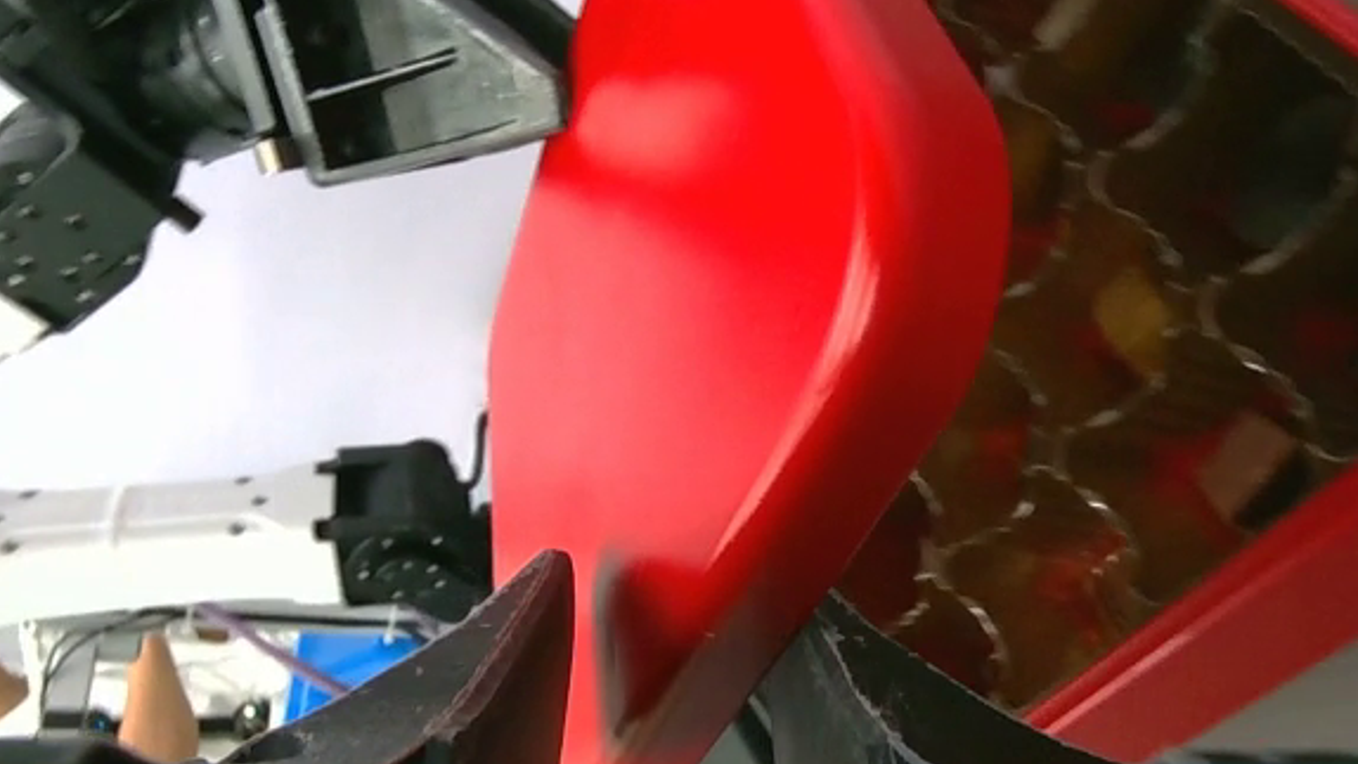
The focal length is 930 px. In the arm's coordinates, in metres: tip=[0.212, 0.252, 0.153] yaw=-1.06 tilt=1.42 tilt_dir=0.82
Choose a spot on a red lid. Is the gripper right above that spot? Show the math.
Red lid: at (751, 292)
Where the gripper would land: (667, 568)
Error right in the picture ≈ 0.048 m
Error up in the picture ≈ 0.022 m
Picture right, in the arm's axes = (cos(yaw), sin(yaw)) = (cos(-1.06), sin(-1.06)) = (0.489, -0.872)
Picture up, in the arm's axes = (-sin(yaw), cos(yaw)) = (0.872, 0.489)
Move = error right × picture right + error up × picture up = 0.048 × (0.489, -0.872) + 0.022 × (0.872, 0.489) = (0.043, -0.031) m
New position = tip + move = (0.212, 0.252) + (0.043, -0.031) = (0.255, 0.221) m
Length of the move = √(0.043² + (-0.031)²) = 0.053 m
Lined up (within 0.02 m)? 0.053 ≥ 0.02, so no
